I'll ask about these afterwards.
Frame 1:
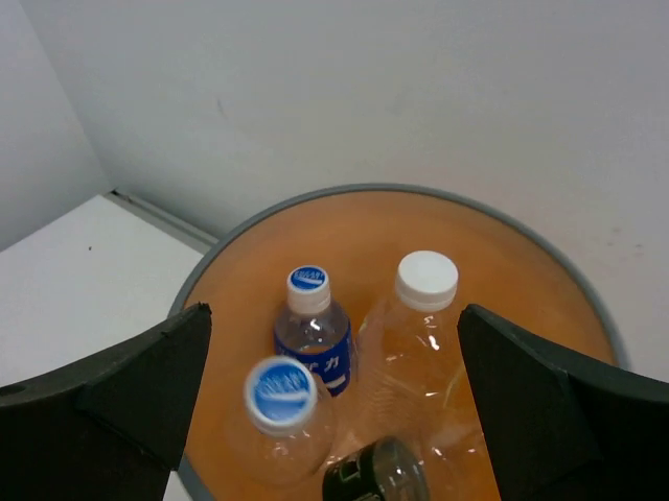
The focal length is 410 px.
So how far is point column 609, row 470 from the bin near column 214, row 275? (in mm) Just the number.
225
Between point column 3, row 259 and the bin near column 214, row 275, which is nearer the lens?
bin near column 214, row 275
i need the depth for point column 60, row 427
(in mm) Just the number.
70
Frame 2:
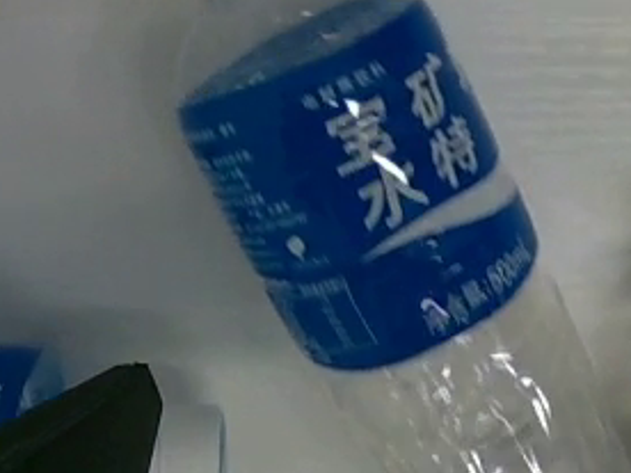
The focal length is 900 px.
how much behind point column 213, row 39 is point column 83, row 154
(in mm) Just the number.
52
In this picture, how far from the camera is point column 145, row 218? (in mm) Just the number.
250
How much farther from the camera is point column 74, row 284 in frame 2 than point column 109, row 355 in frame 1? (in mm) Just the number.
160
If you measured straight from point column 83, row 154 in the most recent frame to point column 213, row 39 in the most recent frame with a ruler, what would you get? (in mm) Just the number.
68
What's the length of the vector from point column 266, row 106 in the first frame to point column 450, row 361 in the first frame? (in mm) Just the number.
326
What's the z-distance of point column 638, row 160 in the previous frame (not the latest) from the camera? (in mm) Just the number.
279
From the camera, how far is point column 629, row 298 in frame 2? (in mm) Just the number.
259
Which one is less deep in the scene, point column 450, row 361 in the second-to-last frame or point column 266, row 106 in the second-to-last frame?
point column 450, row 361 in the second-to-last frame
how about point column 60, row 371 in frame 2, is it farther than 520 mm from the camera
no
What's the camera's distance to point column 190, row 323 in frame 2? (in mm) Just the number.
262
